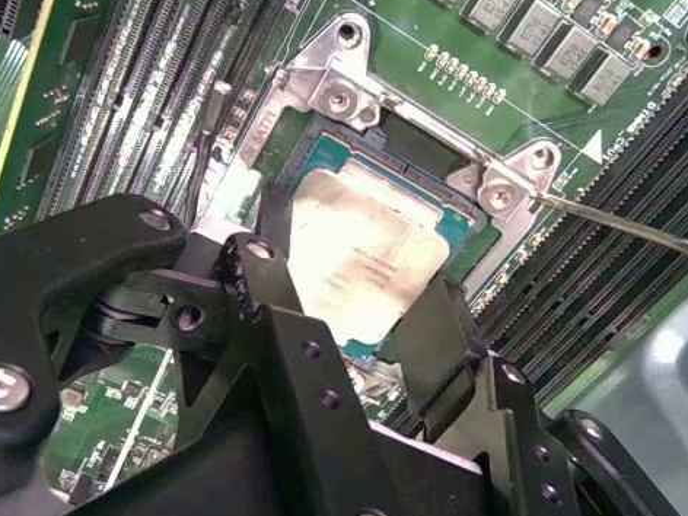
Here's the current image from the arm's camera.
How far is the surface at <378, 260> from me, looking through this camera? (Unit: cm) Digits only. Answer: 15.2
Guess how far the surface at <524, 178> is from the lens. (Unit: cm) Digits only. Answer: 14.6
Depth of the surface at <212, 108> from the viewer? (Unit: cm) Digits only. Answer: 14.0
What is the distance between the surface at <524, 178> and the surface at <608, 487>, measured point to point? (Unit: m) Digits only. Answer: 0.074
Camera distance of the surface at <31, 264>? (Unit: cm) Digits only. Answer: 8.0
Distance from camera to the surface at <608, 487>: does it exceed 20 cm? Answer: Nope
